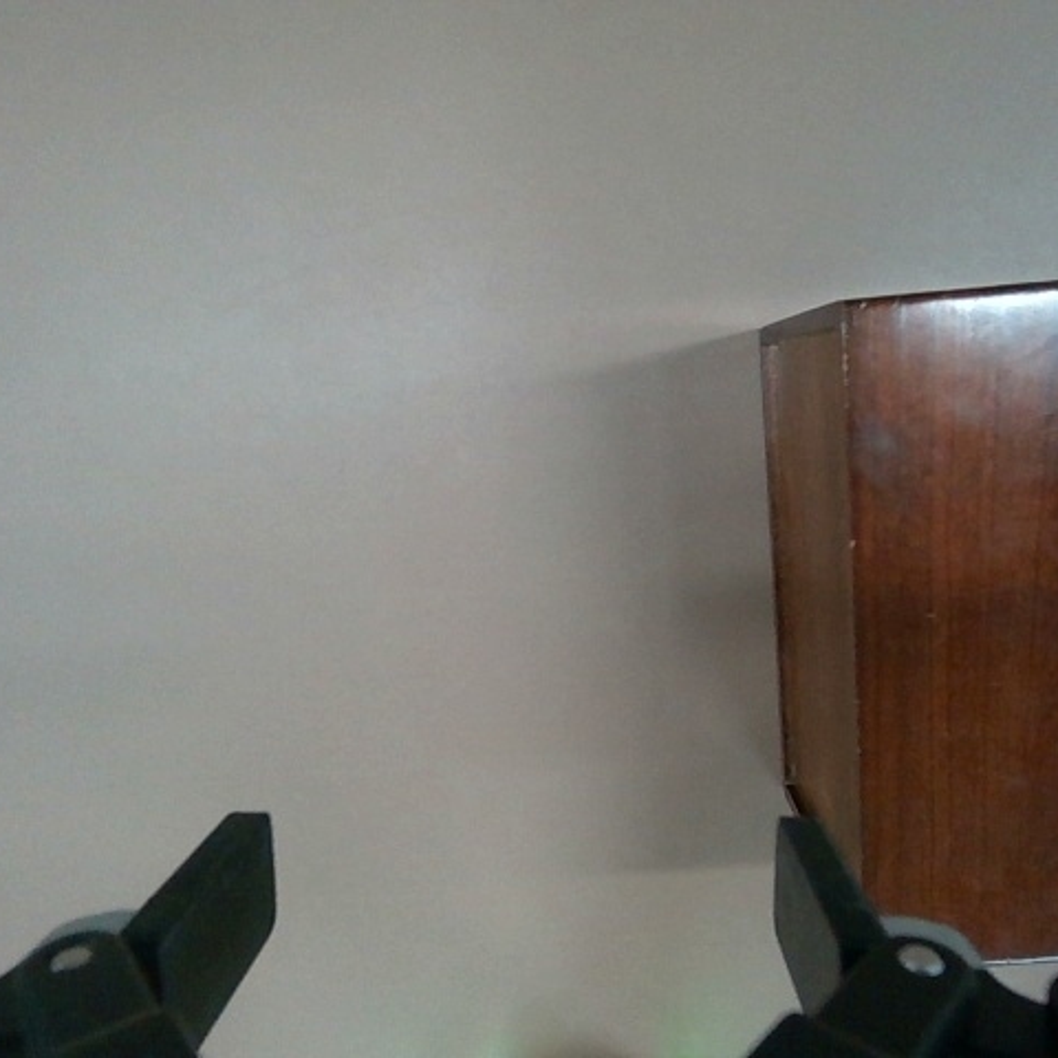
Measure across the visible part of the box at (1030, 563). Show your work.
Actual span ≈ 33.9 cm
Edges: (1016, 287), (1052, 954)
Span in the image = √((1052 − 1016)² + (954 − 287)²) = 668 px
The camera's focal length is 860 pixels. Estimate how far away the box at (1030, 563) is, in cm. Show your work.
Distance = focal length × actual span ÷ span in the image = 860 × 33.9 ÷ 668 = 43.6 cm
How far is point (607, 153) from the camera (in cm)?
57.9
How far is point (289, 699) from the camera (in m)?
0.66
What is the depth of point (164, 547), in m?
0.64
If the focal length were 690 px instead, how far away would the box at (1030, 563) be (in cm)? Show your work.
Distance = focal length × actual span ÷ span in the image = 690 × 33.9 ÷ 668 = 35.0 cm
